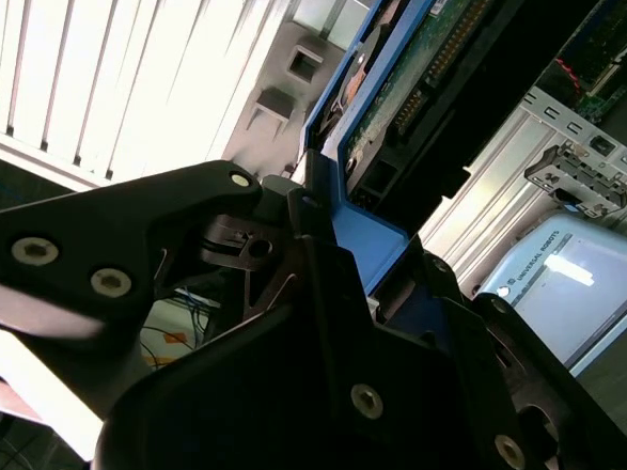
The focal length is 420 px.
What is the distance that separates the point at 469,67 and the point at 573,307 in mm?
585

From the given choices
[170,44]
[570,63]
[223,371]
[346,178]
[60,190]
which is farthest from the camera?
[60,190]

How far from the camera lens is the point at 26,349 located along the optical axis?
66mm

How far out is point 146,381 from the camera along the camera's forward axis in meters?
0.06

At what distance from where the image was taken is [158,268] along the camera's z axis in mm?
92

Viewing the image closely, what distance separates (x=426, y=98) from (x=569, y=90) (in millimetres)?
249

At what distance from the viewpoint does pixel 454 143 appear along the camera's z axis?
0.375 feet

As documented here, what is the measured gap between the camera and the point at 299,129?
47.6cm

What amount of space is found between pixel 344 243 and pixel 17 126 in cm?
52.9

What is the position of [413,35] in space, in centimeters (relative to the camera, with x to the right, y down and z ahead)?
(3.3, -6.6, 13.8)

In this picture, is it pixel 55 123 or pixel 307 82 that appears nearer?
pixel 307 82

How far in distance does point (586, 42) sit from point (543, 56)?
376 millimetres

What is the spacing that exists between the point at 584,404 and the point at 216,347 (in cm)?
8.6

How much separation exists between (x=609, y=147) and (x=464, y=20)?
0.882 ft

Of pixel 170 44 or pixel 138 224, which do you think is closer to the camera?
pixel 138 224

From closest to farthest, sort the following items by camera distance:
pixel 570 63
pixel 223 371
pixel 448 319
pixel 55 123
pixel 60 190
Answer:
pixel 223 371
pixel 448 319
pixel 570 63
pixel 55 123
pixel 60 190

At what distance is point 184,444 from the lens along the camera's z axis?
5.6 centimetres

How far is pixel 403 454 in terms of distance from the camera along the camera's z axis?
6.8 cm

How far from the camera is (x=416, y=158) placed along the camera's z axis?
0.12 metres

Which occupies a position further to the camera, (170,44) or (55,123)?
(55,123)

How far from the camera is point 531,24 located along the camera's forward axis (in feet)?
0.32

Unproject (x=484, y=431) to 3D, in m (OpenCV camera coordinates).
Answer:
(0.029, 0.034, 0.073)

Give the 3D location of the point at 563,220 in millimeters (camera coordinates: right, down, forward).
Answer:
(297, -17, 495)
